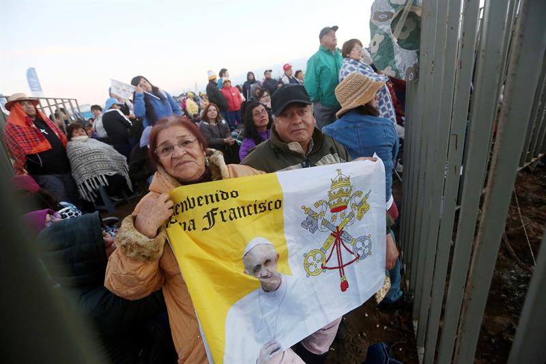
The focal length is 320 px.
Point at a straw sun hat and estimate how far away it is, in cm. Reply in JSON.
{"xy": [355, 91], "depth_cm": 176.5}
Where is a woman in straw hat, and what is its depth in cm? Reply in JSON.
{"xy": [365, 144], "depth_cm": 177.8}
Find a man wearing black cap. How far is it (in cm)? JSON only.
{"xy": [295, 136], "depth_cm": 157.0}
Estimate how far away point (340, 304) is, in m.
1.341
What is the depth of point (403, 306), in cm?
188.7
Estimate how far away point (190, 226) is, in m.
1.184
